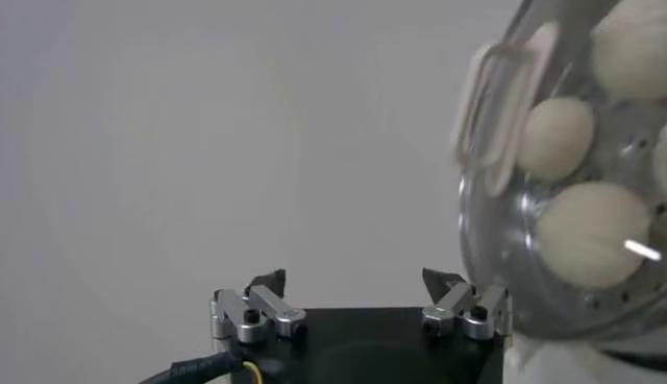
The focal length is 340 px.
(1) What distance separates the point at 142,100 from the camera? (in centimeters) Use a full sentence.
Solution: From where the picture was taken, the point at 142,100 is about 58 centimeters away.
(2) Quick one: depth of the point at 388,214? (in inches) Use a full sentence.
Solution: The point at 388,214 lies at roughly 24 inches from the camera.
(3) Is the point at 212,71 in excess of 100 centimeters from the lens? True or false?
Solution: False
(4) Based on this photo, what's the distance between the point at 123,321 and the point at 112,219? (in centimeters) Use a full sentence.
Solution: distance from the point at 123,321 to the point at 112,219 is roughly 21 centimeters
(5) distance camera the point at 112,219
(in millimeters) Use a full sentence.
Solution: The distance between the lens and the point at 112,219 is 621 millimeters.
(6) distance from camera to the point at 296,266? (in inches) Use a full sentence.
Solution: In this image, the depth of the point at 296,266 is roughly 25 inches.
